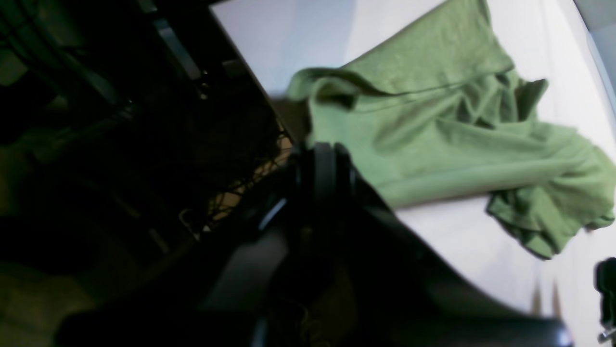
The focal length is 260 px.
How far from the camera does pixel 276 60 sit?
0.267m

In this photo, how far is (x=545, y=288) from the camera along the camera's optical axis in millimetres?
370

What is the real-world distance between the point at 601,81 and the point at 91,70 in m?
1.357

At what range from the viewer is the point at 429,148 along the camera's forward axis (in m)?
0.282

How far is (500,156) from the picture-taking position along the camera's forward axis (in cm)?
31.0

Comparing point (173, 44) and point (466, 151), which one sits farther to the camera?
point (173, 44)

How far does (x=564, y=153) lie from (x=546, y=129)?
0.039 m

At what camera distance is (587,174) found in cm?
36.5

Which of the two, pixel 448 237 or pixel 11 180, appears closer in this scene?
pixel 448 237

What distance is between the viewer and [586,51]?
542 millimetres

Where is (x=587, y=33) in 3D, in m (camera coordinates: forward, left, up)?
(0.563, -0.607, 0.317)

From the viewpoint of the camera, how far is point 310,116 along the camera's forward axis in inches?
9.90

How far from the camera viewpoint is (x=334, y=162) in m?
0.104

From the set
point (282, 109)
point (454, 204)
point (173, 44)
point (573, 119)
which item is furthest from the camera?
point (173, 44)

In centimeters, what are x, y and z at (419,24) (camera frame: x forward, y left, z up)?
(29.9, -12.2, 17.5)

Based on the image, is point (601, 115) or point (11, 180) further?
point (11, 180)

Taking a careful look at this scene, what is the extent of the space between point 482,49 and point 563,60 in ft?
1.097

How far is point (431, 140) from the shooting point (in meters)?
0.284

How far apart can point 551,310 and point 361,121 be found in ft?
1.301

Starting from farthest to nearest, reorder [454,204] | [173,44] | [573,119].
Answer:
[173,44], [573,119], [454,204]

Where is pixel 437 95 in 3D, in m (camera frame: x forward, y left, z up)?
(0.294, -0.140, 0.091)

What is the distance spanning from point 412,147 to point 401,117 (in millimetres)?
34

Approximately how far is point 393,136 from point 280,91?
0.124 meters
